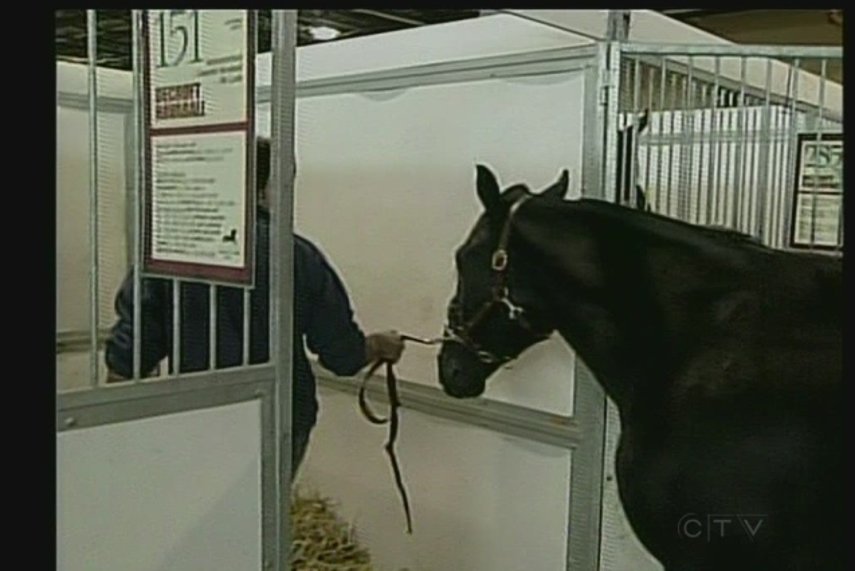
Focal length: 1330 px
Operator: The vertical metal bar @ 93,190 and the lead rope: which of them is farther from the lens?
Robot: The lead rope
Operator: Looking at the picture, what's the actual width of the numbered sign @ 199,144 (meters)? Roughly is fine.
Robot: 0.3 m
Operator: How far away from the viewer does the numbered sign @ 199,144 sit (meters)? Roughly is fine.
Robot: 3.4 m
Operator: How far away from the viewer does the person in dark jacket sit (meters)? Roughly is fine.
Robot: 3.7 m
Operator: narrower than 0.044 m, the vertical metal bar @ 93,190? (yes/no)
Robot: Yes
